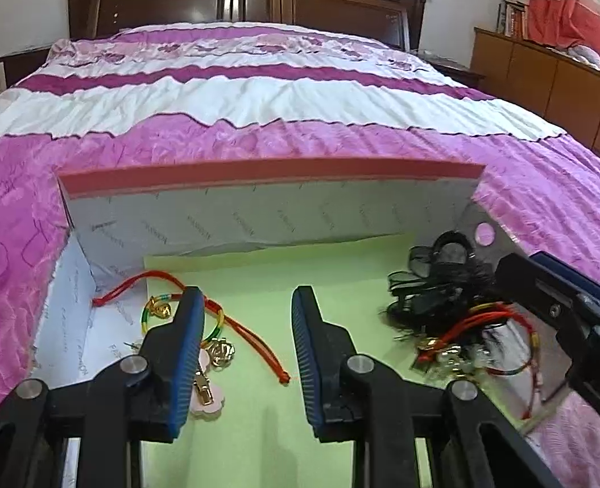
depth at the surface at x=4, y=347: 0.14 metres.
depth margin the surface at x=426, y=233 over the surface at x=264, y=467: 0.12 metres.
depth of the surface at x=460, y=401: 0.07 metres.
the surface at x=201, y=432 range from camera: 0.14 metres.
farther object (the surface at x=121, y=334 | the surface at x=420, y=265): The surface at x=420, y=265.
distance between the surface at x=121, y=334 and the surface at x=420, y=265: 0.18 metres.
